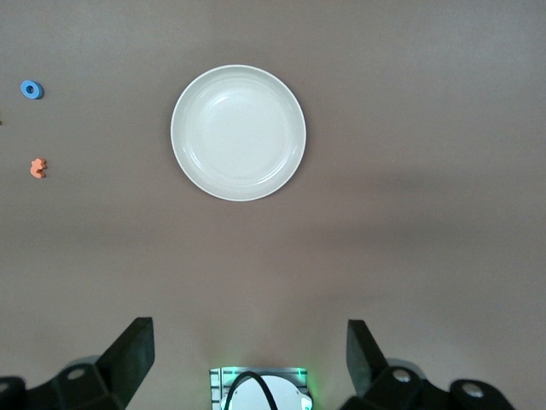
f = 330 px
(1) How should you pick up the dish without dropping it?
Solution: Grip it firmly by the rim.
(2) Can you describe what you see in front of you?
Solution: A white plate sits on a plain greyish-brown surface, with a small blue ring and a little orange piece off to its left. Two black gripper fingers reach in from the bottom corners, and a white device with a black cable is between them at the bottom edge.
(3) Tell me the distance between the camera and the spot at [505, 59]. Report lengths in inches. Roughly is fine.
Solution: 19 inches from the camera.
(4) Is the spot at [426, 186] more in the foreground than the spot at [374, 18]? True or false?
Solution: False
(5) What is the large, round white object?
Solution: A plate.
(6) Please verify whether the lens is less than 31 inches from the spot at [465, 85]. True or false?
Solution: True
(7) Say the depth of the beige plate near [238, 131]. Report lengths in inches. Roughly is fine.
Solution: The depth is 20 inches.
